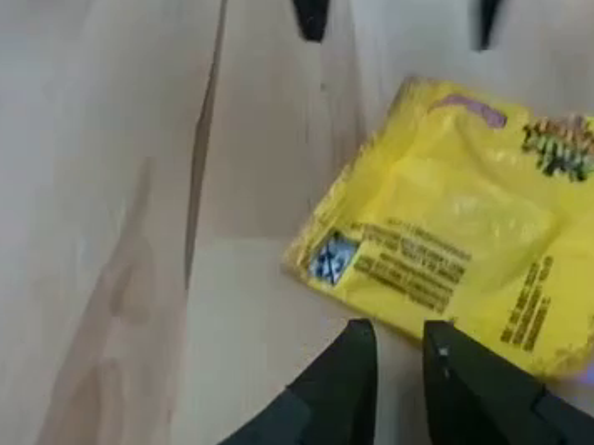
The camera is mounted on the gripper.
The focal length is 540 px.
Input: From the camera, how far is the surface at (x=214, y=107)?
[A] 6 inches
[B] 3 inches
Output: [A] 6 inches
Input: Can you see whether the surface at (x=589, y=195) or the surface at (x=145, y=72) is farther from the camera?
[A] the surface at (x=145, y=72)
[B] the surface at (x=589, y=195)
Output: [A] the surface at (x=145, y=72)
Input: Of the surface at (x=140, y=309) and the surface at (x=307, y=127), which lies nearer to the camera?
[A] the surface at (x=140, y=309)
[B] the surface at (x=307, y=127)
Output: [A] the surface at (x=140, y=309)
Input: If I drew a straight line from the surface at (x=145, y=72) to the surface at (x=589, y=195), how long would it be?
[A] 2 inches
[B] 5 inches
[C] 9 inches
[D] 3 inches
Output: [B] 5 inches
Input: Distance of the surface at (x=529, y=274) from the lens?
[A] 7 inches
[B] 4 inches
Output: [B] 4 inches
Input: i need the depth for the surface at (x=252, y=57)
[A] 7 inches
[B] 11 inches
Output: [A] 7 inches
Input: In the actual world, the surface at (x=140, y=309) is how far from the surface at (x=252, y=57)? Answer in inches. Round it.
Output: 4 inches
